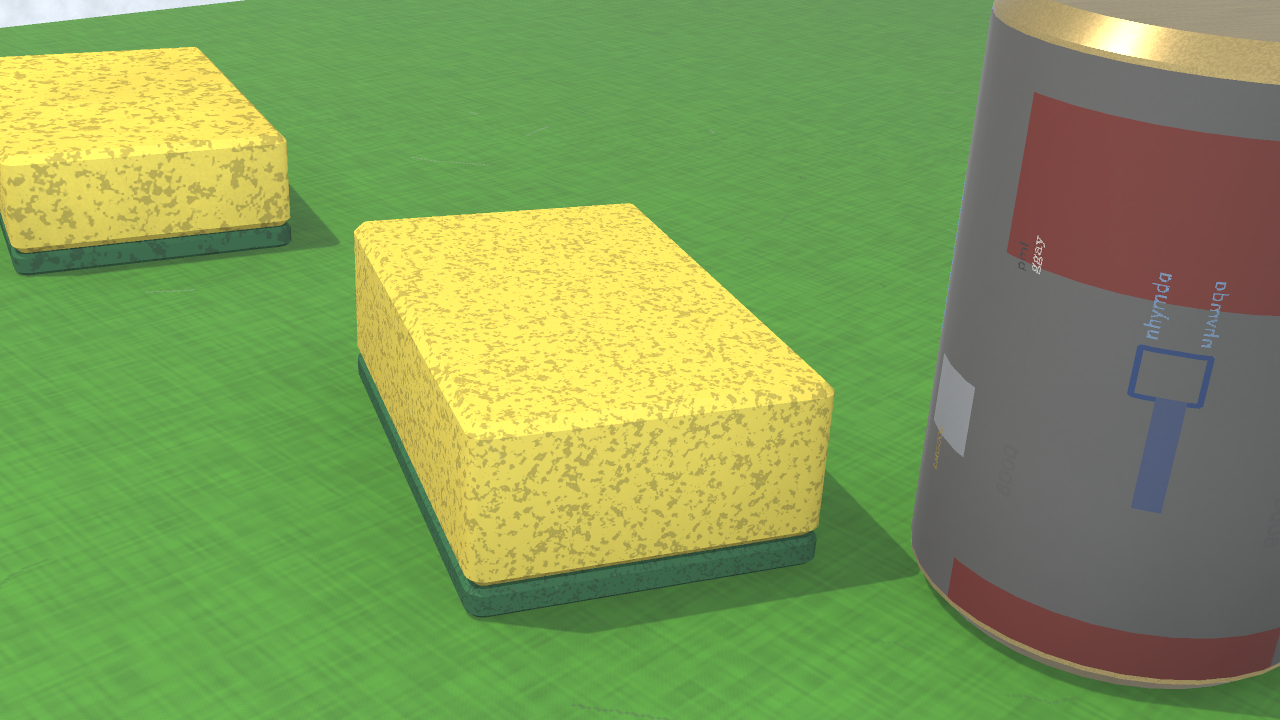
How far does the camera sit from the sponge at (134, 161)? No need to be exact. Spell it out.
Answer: three hundred eighty-three millimetres
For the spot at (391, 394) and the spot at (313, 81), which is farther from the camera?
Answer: the spot at (313, 81)
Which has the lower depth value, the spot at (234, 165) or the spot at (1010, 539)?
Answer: the spot at (1010, 539)
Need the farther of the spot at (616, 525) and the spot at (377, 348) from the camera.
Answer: the spot at (377, 348)
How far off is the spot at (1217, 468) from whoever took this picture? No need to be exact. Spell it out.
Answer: two hundred twenty-three millimetres
